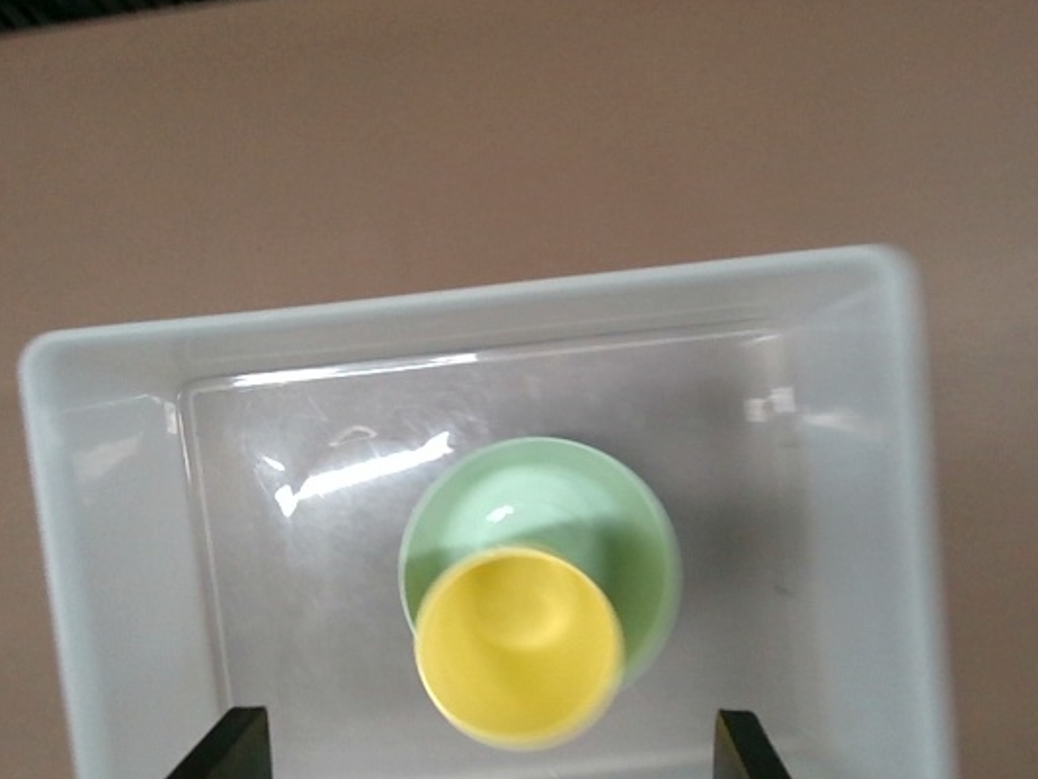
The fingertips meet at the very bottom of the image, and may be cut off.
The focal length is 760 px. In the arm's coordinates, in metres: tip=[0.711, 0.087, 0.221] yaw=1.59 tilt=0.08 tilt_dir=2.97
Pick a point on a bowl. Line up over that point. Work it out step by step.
Bowl: at (537, 506)
Going straight down, the gripper lands at: (513, 606)
Offset right in the image ≈ 0.012 m
Offset up in the image ≈ 0.043 m
Image right, in the arm's axes = (cos(yaw), sin(yaw)) = (cos(1.59), sin(1.59)) = (-0.019, 1.000)
Image up, in the arm's axes = (-sin(yaw), cos(yaw)) = (-1.000, -0.019)
Move = offset right × image right + offset up × image up = 0.012 × (-0.019, 1.000) + 0.043 × (-1.000, -0.019) = (-0.043, 0.011) m
Target = tip + move = (0.711, 0.087) + (-0.043, 0.011) = (0.668, 0.098) m
Length of the move = √((-0.043)² + 0.011²) = 0.044 m
Lined up before moving (within 0.02 m)? 0.044 ≥ 0.02, so no
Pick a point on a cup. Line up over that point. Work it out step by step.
Cup: at (516, 645)
Going straight down, the gripper lands at: (513, 606)
Offset right in the image ≈ 0.001 m
Offset up in the image ≈ -0.018 m
Image right, in the arm's axes = (cos(yaw), sin(yaw)) = (cos(1.59), sin(1.59)) = (-0.019, 1.000)
Image up, in the arm's axes = (-sin(yaw), cos(yaw)) = (-1.000, -0.019)
Move = offset right × image right + offset up × image up = 0.001 × (-0.019, 1.000) + (-0.018) × (-1.000, -0.019) = (0.018, 0.001) m
Target = tip + move = (0.711, 0.087) + (0.018, 0.001) = (0.729, 0.088) m
Length of the move = √(0.018² + 0.001²) = 0.018 m
Lined up before moving (within 0.02 m)? 0.018 < 0.02, so yes
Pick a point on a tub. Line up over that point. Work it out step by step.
Tub: at (106, 580)
Going straight down, the gripper lands at: (513, 606)
Offset right in the image ≈ -0.166 m
Offset up in the image ≈ 0.019 m
Image right, in the arm's axes = (cos(yaw), sin(yaw)) = (cos(1.59), sin(1.59)) = (-0.019, 1.000)
Image up, in the arm's axes = (-sin(yaw), cos(yaw)) = (-1.000, -0.019)
Move = offset right × image right + offset up × image up = -0.166 × (-0.019, 1.000) + 0.019 × (-1.000, -0.019) = (-0.016, -0.166) m
Target = tip + move = (0.711, 0.087) + (-0.016, -0.166) = (0.695, -0.079) m
Length of the move = √((-0.016)² + (-0.166)²) = 0.167 m
Lined up before moving (within 0.02 m)? 0.167 ≥ 0.02, so no
